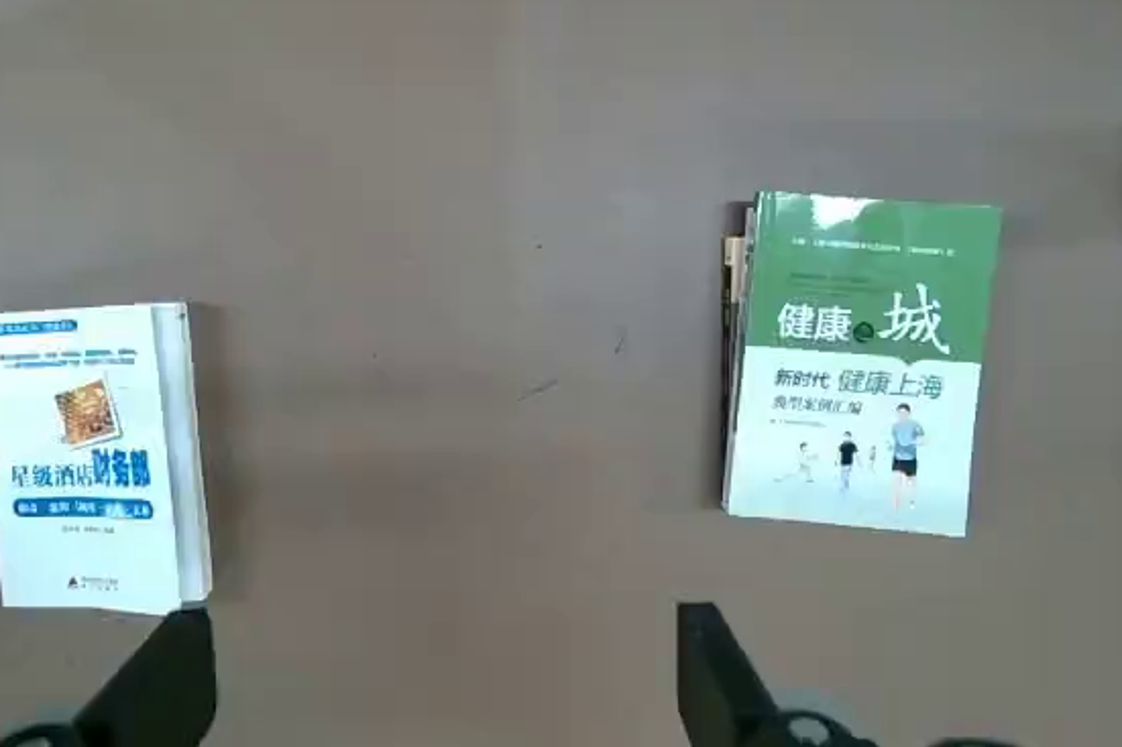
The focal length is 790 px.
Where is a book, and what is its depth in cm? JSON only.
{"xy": [88, 389], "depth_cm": 59.9}
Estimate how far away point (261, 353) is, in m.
0.63
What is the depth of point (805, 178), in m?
0.60
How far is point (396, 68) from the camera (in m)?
0.61
